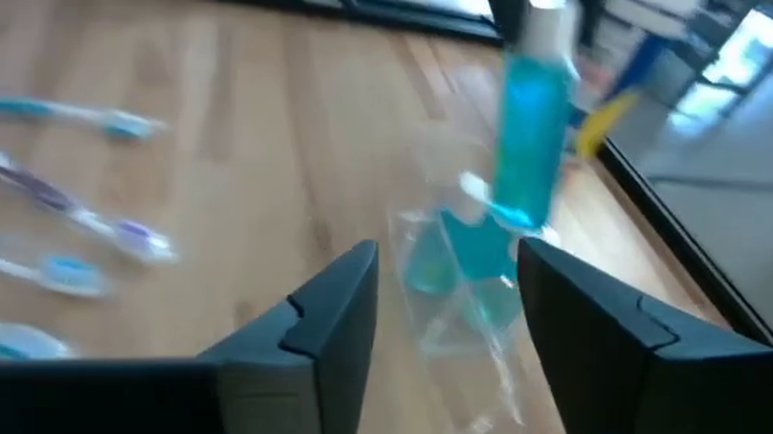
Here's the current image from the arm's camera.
Prompt: If pixel rows were numbered from the bottom of the photo upward, which of the white-capped blue bottle seen at x=538, y=76 or the toothbrush seen at x=145, y=245 would sit on a higher-numbered row?
Response: the white-capped blue bottle

Prompt: If this photo were rotated 180 degrees, which would then sit nearer the bottom edge, the toothbrush seen at x=145, y=245 or the white-capped blue bottle seen at x=538, y=76?
Response: the white-capped blue bottle

Prompt: Listing them right to left as the camera sees them, which should I name first, the toothbrush seen at x=145, y=245 or the white-capped blue bottle seen at x=538, y=76?
Response: the white-capped blue bottle

Prompt: Someone told to hand over the left one of the toothbrush seen at x=145, y=245 and the white-capped blue bottle seen at x=538, y=76, as seen in this photo, gives the toothbrush seen at x=145, y=245. Was that wrong?
Response: no

Prompt: Suppose a lens blur is added that grows stronger with distance from the camera. Which of the toothbrush seen at x=145, y=245 or the white-capped blue bottle seen at x=538, y=76 would be less blurred?
Response: the white-capped blue bottle

Prompt: First claim: the toothbrush seen at x=145, y=245 is nearer the camera than the white-capped blue bottle seen at x=538, y=76. Second claim: the white-capped blue bottle seen at x=538, y=76 is nearer the camera than the toothbrush seen at x=145, y=245. Which is true, the second claim or the first claim?
Response: the second claim

